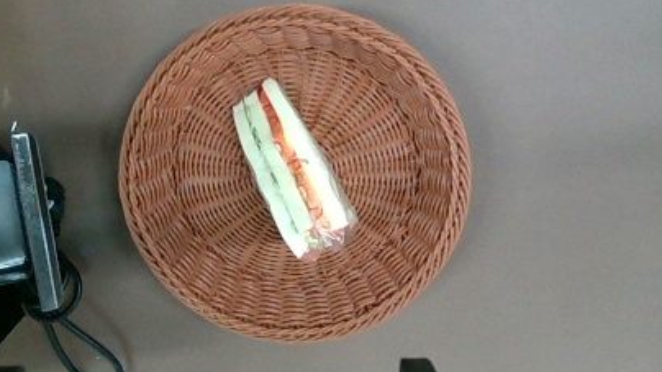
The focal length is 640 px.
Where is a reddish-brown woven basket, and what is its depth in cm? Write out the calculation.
Position in the image: (371, 100)
Edge pixels: (120, 172), (469, 172)
Size in the image = 469 − 120 = 349 px
Actual size ≈ 29.0 cm
Depth = focal length × actual size / size in the image = 640 × 29.0 / 349 = 53.2 cm
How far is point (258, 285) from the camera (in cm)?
59.6
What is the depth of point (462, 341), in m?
0.627
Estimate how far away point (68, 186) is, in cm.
59.3
